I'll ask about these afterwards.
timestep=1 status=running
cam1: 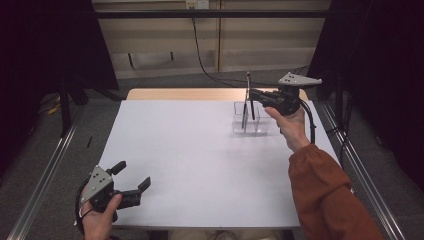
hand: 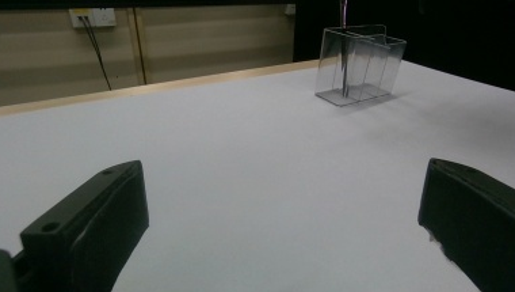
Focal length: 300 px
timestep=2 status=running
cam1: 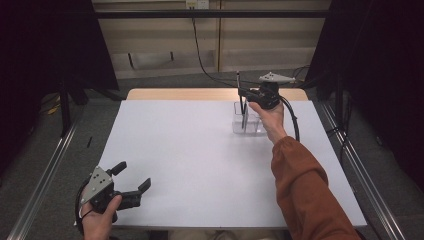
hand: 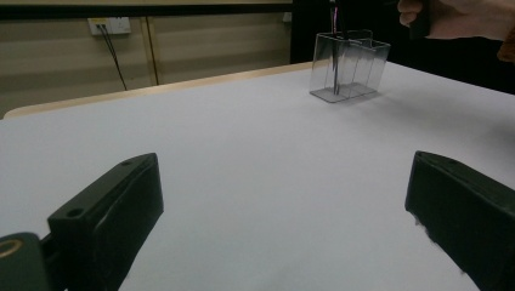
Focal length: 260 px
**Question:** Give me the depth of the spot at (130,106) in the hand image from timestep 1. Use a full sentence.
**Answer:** The estimated depth of the spot at (130,106) in the hand image from timestep 1 from the camera is 40.5 centimeters.

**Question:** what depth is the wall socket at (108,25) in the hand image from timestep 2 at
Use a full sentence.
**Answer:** The wall socket at (108,25) in the hand image from timestep 2 appears at a camera distance of 124.3 centimeters.

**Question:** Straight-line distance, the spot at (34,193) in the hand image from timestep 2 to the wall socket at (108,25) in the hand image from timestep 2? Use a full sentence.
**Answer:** The direct distance between the spot at (34,193) in the hand image from timestep 2 and the wall socket at (108,25) in the hand image from timestep 2 works out to 128.3 centimeters.

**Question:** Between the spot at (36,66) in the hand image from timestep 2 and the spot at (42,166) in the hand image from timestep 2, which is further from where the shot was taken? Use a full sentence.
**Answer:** Of the spot at (42,166) in the hand image from timestep 2 and the spot at (36,66) in the hand image from timestep 2, the camera is farther from the spot at (36,66) in the hand image from timestep 2.

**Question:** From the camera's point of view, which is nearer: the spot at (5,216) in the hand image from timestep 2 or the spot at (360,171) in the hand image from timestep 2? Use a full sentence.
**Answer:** When the spot at (5,216) in the hand image from timestep 2 and the spot at (360,171) in the hand image from timestep 2 are compared by distance to the camera, the closer is the spot at (5,216) in the hand image from timestep 2.

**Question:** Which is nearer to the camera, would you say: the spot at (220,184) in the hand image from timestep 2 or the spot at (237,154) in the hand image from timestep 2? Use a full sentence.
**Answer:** Of the spot at (220,184) in the hand image from timestep 2 and the spot at (237,154) in the hand image from timestep 2, the shallower in depth is the spot at (220,184) in the hand image from timestep 2.

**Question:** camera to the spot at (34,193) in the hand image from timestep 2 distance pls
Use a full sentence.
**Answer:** The spot at (34,193) in the hand image from timestep 2 lies at roughly 24.0 centimeters from the camera.

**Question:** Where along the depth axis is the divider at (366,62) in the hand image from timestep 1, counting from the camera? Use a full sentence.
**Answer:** In camera coordinates, the divider at (366,62) in the hand image from timestep 1 has a depth of 42.0 centimeters.

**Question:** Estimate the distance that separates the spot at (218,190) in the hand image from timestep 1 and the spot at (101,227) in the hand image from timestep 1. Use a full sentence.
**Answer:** As the crow flies, the spot at (218,190) in the hand image from timestep 1 to the spot at (101,227) in the hand image from timestep 1 is 20.0 centimeters.

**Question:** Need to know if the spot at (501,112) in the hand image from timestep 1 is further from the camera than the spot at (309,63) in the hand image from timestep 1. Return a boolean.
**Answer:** False

